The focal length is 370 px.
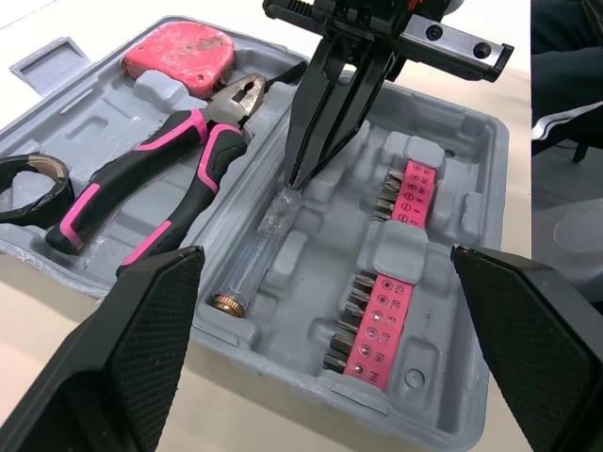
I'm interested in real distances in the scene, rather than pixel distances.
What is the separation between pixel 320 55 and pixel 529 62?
249 millimetres

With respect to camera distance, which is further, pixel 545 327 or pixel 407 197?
pixel 407 197

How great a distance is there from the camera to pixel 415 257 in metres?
0.169

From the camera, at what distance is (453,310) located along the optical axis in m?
0.167

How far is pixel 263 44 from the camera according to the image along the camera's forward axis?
0.266 metres

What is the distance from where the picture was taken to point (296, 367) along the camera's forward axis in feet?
0.490

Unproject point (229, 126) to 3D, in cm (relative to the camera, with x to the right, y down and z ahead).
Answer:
(-4.0, -5.6, 20.9)

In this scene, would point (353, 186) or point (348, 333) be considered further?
point (353, 186)

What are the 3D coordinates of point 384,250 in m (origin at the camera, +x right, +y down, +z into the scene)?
(0.039, 0.012, 0.172)

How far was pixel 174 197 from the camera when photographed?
19.1cm

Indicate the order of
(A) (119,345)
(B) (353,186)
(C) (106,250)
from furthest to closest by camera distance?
(B) (353,186) > (C) (106,250) > (A) (119,345)

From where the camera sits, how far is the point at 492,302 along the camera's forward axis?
8.3 cm

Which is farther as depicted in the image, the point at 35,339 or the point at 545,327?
the point at 35,339

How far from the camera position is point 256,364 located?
13.5 cm

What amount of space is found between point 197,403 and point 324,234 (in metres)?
0.092

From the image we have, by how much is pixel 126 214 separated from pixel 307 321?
103 mm

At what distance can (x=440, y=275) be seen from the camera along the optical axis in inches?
7.10

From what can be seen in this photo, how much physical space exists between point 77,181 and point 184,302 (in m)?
0.133

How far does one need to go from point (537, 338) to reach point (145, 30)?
0.946 ft

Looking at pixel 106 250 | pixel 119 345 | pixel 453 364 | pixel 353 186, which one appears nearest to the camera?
pixel 119 345

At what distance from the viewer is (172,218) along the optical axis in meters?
0.170

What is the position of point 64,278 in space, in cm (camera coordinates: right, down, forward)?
(-9.4, 2.1, 14.7)
